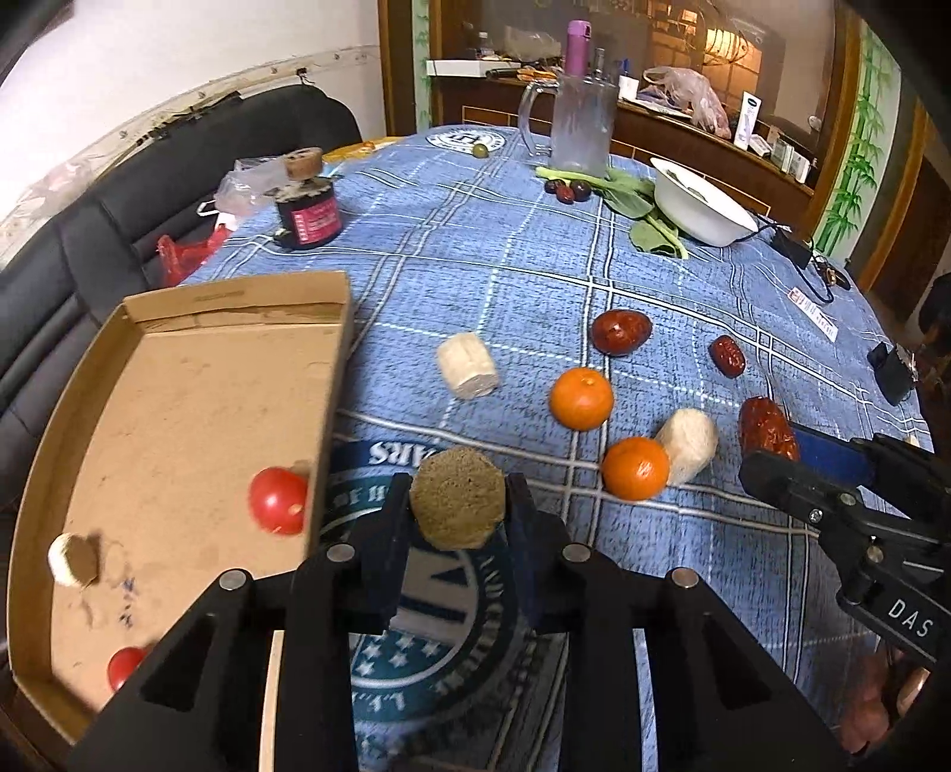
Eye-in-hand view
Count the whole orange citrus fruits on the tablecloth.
Two
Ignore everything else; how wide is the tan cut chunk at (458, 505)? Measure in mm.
~28 mm
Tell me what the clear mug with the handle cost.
Can't tell from a photo
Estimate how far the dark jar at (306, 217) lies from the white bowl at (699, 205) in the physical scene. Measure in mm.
~381 mm
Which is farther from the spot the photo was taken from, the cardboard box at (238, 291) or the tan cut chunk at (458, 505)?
the cardboard box
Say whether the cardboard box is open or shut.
The cardboard box is open at the top.
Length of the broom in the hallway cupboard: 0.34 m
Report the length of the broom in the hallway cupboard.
The broom in the hallway cupboard is 0.34 m long.
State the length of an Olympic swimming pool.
50 metres
